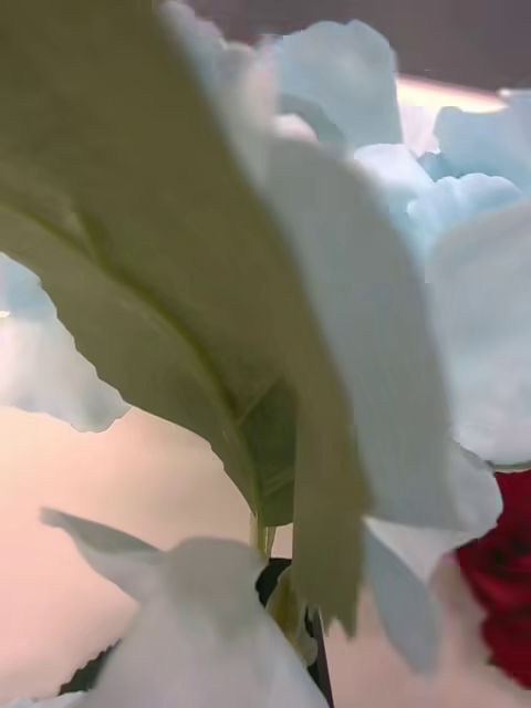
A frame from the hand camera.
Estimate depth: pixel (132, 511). ~7.2 inches.
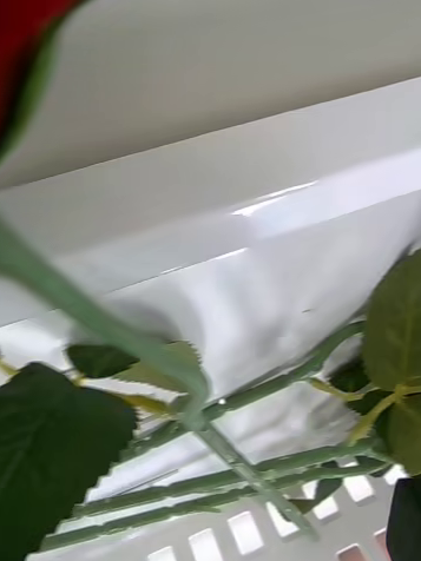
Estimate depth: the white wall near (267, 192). ~3.4 inches.
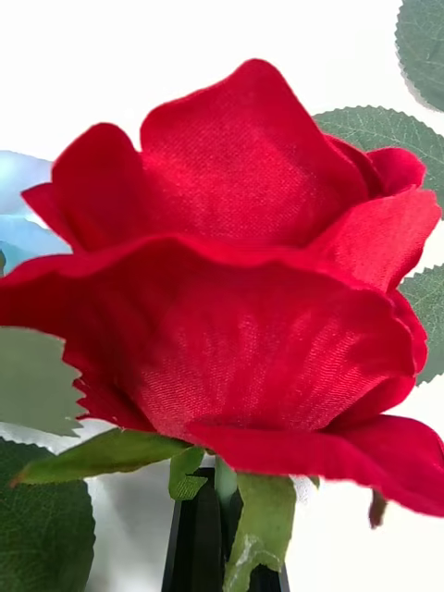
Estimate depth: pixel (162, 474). ~4.1 inches.
